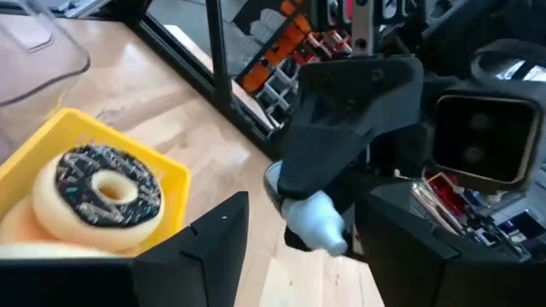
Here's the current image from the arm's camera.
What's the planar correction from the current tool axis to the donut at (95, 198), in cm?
12.2 cm to the left, 2.9 cm down
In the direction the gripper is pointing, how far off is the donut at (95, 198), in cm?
~5.3 cm
